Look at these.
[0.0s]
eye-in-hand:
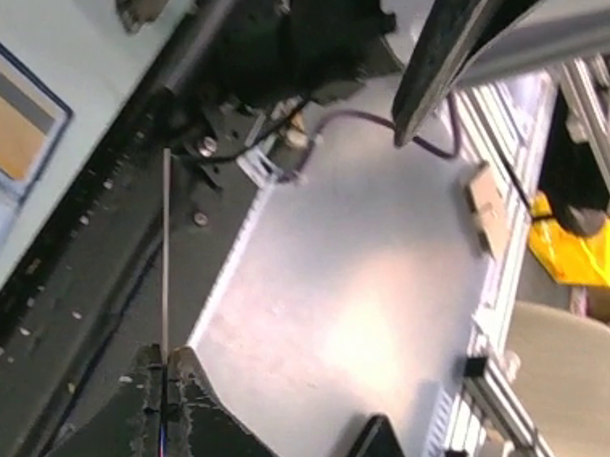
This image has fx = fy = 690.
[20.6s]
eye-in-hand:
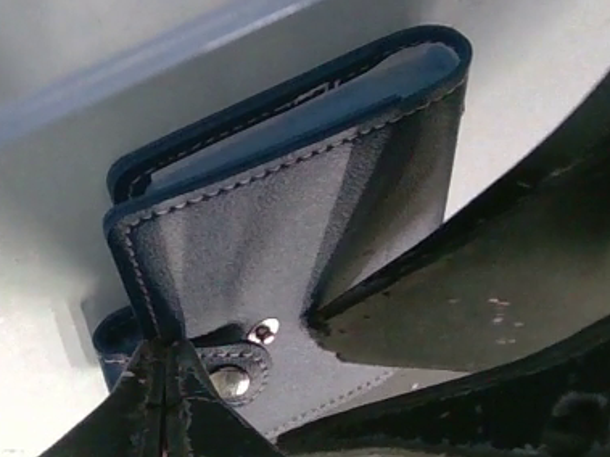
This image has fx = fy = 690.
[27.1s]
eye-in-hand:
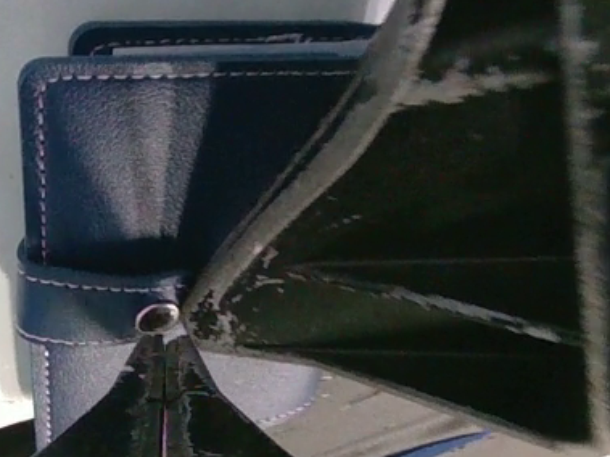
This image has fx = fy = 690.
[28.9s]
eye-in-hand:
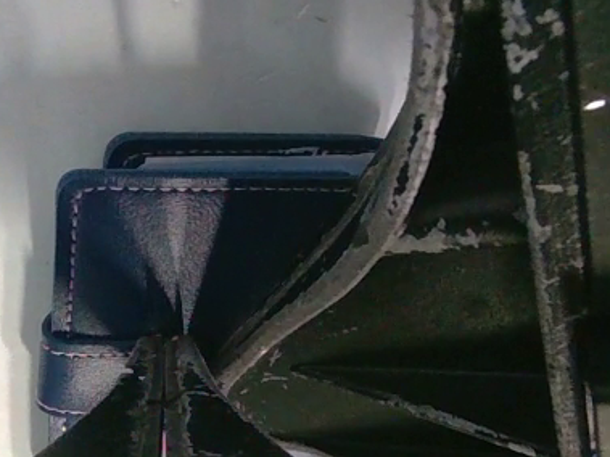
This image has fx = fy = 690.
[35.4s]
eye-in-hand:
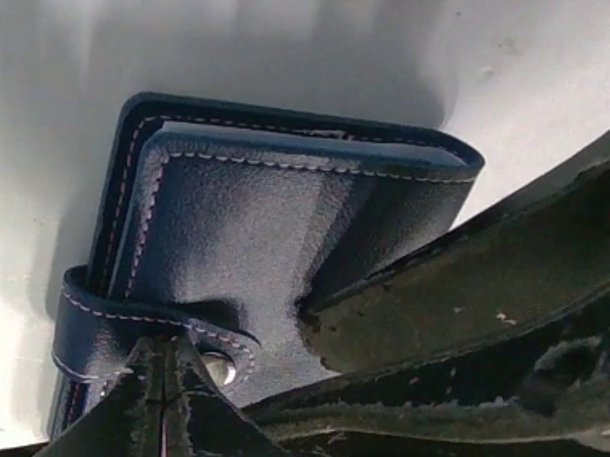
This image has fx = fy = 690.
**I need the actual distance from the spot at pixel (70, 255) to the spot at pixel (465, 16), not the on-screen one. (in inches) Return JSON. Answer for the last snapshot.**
{"answer_in": 3.6}

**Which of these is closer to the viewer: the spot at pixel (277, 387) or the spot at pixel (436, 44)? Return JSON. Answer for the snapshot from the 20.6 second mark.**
{"answer": "spot at pixel (436, 44)"}

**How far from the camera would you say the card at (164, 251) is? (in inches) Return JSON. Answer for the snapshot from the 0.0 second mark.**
{"answer_in": 18.8}

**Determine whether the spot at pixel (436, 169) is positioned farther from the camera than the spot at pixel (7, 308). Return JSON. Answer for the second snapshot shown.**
{"answer": true}

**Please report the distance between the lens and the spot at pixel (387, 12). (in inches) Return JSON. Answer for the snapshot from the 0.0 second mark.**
{"answer_in": 18.1}

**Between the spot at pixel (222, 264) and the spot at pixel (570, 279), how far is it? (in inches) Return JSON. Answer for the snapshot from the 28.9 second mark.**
{"answer_in": 2.8}

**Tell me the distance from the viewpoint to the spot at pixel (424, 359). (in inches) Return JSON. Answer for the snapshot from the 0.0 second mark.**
{"answer_in": 30.2}

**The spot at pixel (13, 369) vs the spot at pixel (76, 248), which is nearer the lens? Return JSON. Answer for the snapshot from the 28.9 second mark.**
{"answer": "spot at pixel (76, 248)"}

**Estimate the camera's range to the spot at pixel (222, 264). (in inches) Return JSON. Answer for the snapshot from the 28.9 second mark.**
{"answer_in": 5.4}

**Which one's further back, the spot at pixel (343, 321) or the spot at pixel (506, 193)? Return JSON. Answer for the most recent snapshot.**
{"answer": "spot at pixel (506, 193)"}

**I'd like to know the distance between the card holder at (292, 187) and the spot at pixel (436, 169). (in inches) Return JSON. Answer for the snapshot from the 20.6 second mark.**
{"answer_in": 1.4}

